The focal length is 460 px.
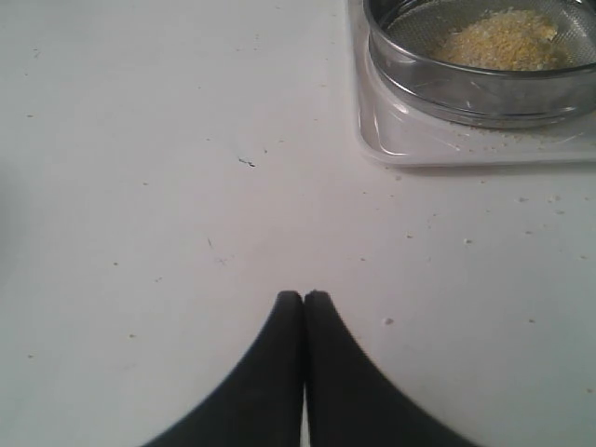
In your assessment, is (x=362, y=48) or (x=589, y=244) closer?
(x=589, y=244)

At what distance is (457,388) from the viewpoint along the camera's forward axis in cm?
20.6

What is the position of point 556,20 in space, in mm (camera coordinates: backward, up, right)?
(-382, 151, 215)

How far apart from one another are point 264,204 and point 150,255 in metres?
0.07

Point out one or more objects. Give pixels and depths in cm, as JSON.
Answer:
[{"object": "grains", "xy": [503, 43], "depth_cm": 34.2}, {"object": "white tray", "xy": [418, 148], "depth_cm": 31.4}]

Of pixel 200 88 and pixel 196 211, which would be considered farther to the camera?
pixel 200 88

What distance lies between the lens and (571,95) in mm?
288

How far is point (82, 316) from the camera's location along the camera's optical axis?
0.24 meters

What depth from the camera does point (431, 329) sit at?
0.743ft

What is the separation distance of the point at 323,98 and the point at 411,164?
0.10 m

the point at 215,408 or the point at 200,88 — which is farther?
the point at 200,88

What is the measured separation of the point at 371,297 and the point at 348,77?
20.2 cm

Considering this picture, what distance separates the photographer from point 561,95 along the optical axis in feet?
0.94

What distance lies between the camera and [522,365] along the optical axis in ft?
0.70

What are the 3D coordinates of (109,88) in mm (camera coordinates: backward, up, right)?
(-384, 95, -156)

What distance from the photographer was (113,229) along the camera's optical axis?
280 millimetres

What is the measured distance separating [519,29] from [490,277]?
0.711 feet

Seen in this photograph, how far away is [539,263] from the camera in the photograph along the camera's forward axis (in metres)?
0.25
